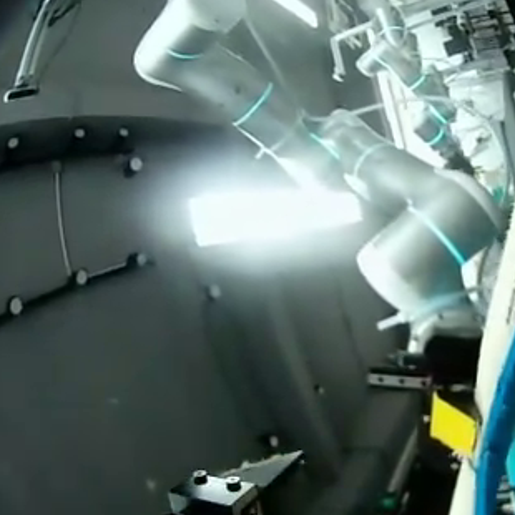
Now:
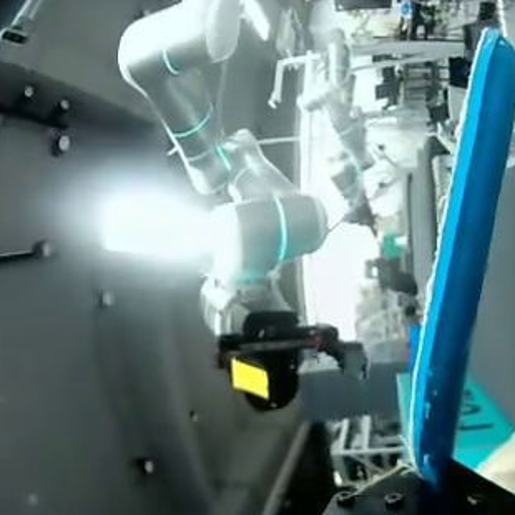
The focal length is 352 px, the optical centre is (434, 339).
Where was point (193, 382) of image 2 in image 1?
[315, 357]
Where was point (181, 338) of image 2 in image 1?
[297, 315]
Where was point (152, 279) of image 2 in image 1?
[259, 266]
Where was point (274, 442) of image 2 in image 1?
[406, 405]
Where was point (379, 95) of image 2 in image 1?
[451, 51]
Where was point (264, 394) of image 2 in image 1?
moved
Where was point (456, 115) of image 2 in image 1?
out of view
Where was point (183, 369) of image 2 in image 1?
[304, 345]
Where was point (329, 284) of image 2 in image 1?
hidden
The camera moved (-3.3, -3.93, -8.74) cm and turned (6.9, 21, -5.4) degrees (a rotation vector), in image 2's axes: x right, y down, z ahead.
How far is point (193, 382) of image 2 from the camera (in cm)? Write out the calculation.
Same point in image 1: (315, 357)
Lens distortion: too large to triangulate
Depth ≈ 295.9 cm
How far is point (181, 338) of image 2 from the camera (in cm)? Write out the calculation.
Same point in image 1: (297, 315)
Lens distortion: too large to triangulate
Depth ≈ 278.8 cm
